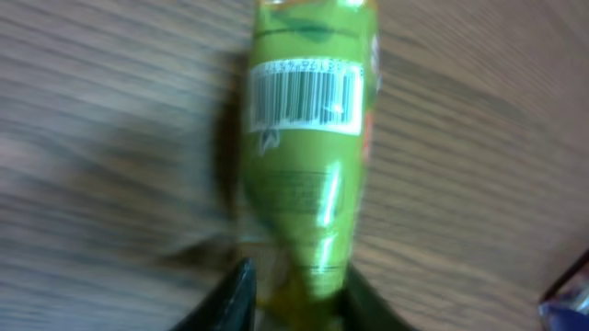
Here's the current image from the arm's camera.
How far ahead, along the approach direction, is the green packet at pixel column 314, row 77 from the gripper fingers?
1.2 cm
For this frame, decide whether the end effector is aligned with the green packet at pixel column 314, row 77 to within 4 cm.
no
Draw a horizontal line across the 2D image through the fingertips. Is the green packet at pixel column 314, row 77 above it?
yes
